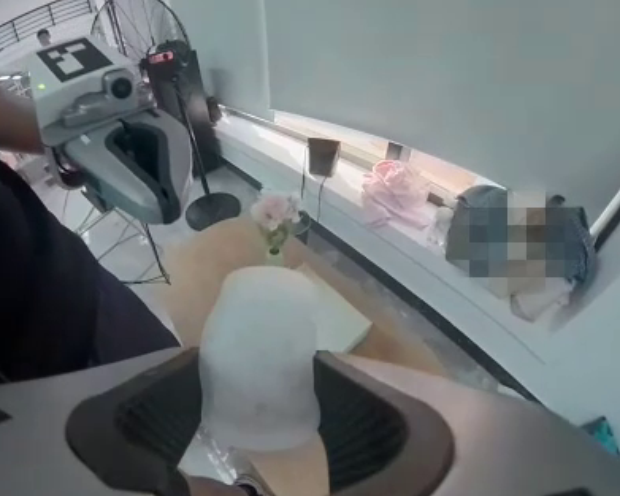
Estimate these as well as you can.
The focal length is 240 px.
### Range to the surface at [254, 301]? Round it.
It's about 4 in away.

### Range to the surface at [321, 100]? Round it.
It's about 46 in away.

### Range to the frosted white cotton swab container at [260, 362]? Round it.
It's about 3 in away.

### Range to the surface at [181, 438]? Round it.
It's about 3 in away.

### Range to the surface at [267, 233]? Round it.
It's about 23 in away.

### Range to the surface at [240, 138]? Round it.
It's about 65 in away.

